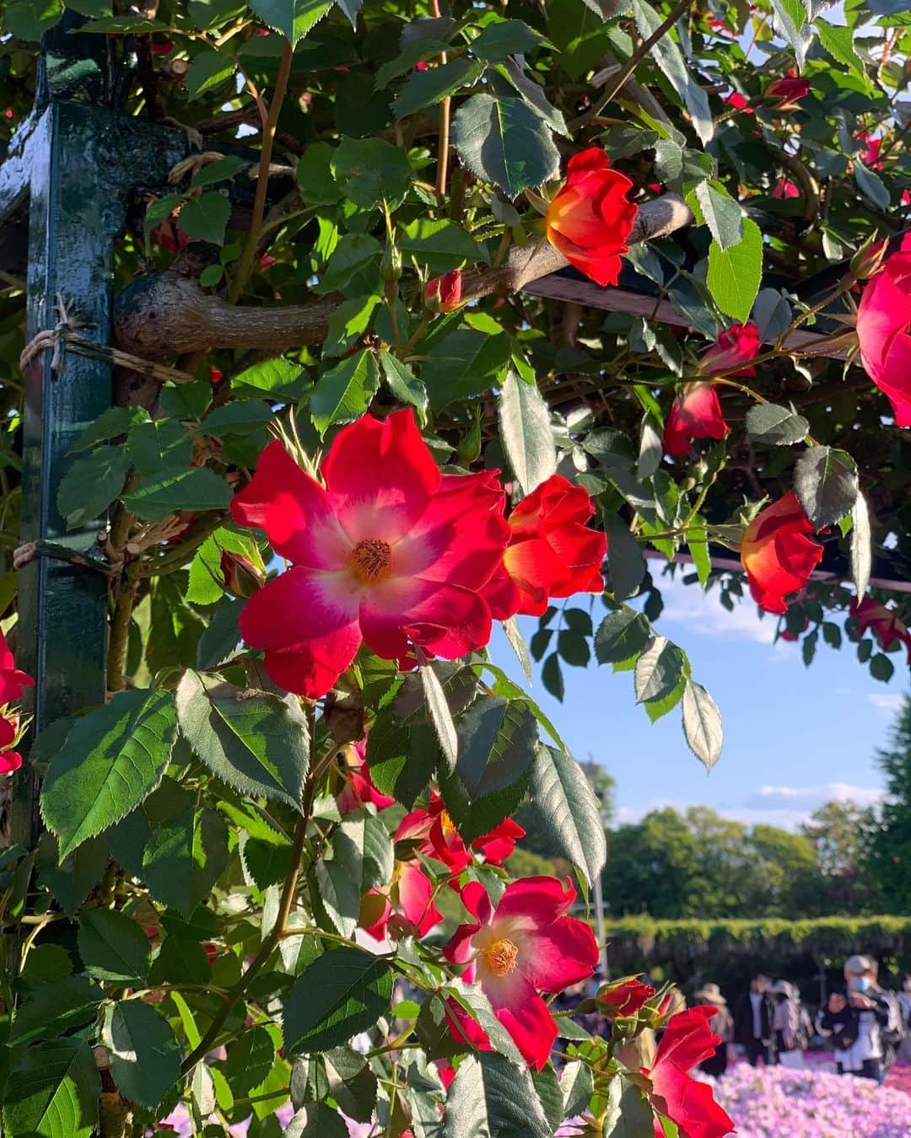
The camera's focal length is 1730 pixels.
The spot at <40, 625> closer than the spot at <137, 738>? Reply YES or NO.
NO
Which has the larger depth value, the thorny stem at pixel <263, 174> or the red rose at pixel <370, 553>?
thorny stem
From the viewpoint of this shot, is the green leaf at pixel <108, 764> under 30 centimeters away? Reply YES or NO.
NO
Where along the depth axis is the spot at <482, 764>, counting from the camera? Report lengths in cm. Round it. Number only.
59
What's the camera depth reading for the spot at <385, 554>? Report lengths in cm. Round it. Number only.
56
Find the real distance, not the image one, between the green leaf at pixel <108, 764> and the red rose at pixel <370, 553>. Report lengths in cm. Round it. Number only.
11
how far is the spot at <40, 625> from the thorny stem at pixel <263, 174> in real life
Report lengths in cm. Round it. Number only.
21
